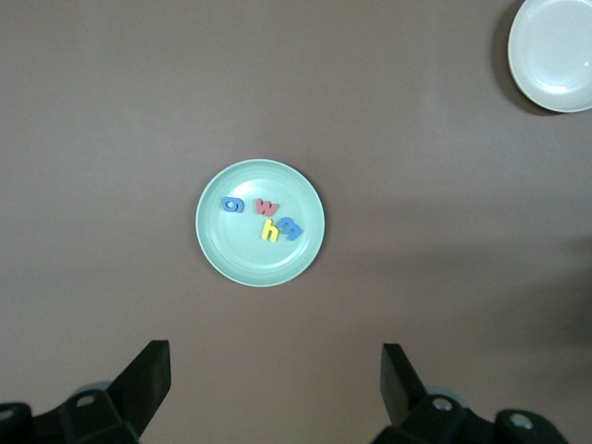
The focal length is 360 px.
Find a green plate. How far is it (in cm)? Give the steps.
Pixel: (259, 266)
Edges: (195, 222), (325, 222)
Span in the image = 325 - 195 = 130 px
True span: about 20.1 cm
Distance = focal length * true span / span in the image = 360 * 20.1 / 130 = 55.7 cm
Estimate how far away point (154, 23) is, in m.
0.54
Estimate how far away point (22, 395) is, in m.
0.61
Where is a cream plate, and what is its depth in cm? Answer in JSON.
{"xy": [554, 50], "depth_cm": 55.4}
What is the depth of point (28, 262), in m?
0.58
